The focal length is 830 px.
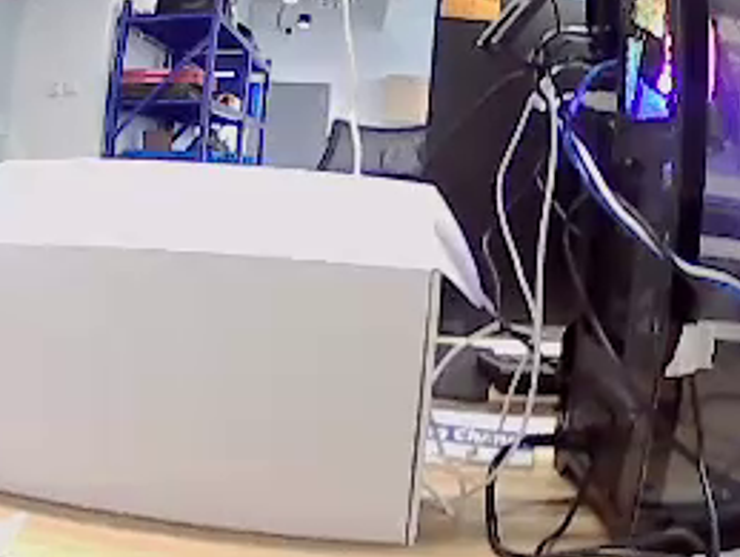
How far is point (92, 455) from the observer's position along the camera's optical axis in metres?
0.521

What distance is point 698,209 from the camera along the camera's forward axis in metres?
0.471

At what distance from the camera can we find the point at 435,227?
0.532 m

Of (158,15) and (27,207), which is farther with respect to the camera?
(158,15)

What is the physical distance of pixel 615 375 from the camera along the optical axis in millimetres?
564

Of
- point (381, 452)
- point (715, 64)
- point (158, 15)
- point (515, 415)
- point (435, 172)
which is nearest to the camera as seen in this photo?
point (715, 64)

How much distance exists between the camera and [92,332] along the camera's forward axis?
50.3 cm

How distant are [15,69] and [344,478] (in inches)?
185.13

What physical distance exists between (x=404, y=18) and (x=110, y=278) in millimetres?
4623

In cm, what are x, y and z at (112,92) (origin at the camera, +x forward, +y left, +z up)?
(463.3, 160.2, 116.3)

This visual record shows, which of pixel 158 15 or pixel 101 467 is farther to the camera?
pixel 158 15

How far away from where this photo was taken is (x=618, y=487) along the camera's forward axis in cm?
53.9

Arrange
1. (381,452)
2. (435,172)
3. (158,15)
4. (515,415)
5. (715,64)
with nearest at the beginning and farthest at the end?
(715,64) < (381,452) < (435,172) < (515,415) < (158,15)

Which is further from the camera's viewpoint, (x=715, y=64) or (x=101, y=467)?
(x=101, y=467)

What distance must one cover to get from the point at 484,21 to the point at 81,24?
4.324 metres

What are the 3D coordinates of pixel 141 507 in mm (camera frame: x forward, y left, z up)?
(529, 162, -158)

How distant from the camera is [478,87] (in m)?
0.626

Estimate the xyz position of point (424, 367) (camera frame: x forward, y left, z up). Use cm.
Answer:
(50.7, -3.4, -5.5)

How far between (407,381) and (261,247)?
0.123 metres

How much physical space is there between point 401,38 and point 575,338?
4.459 m

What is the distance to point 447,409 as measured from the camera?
2.827ft

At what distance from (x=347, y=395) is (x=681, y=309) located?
0.709ft

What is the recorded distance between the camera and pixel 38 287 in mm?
497
